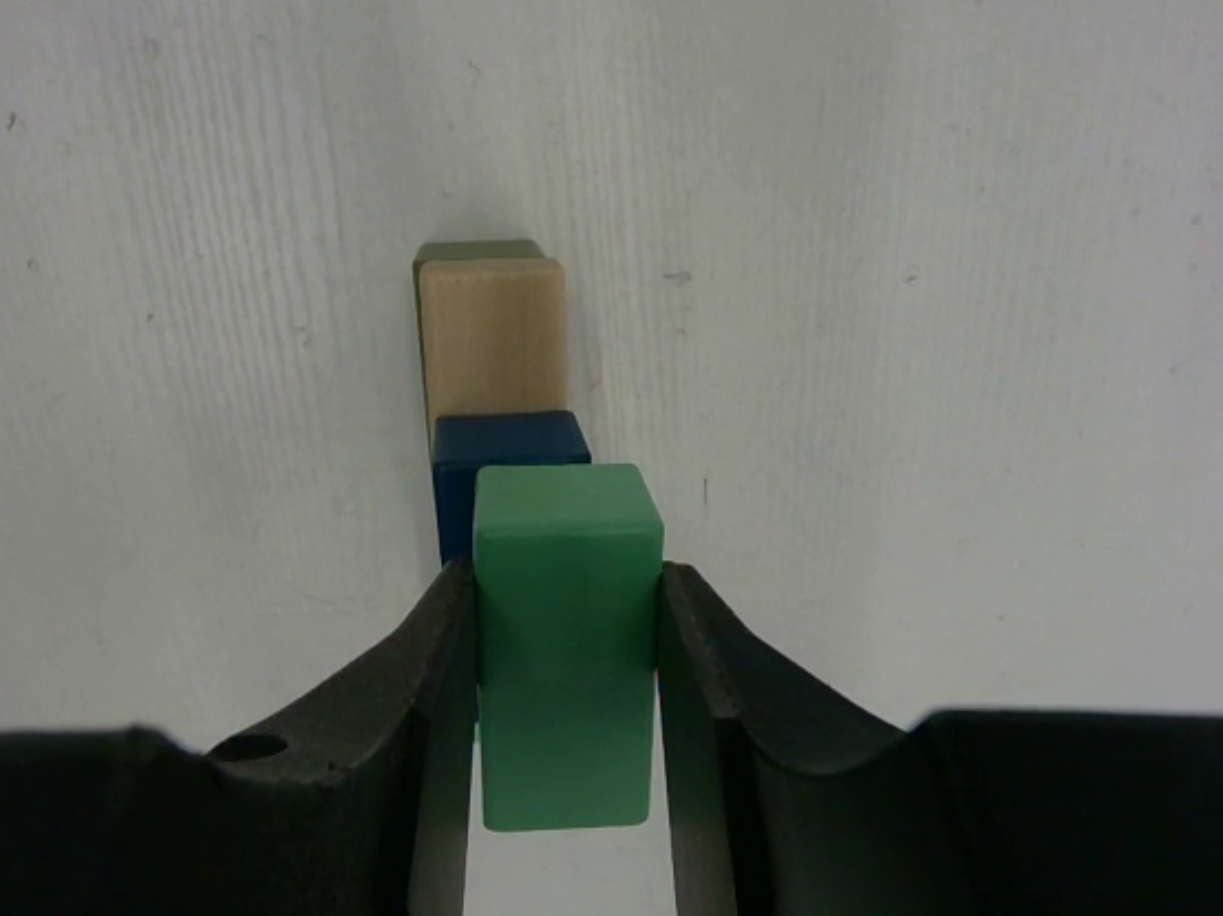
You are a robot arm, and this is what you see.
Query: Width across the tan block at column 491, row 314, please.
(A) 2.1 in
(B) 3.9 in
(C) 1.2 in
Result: C
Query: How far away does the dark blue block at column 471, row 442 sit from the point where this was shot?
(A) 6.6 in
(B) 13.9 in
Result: A
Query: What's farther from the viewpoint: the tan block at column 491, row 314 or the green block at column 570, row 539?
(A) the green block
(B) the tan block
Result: B
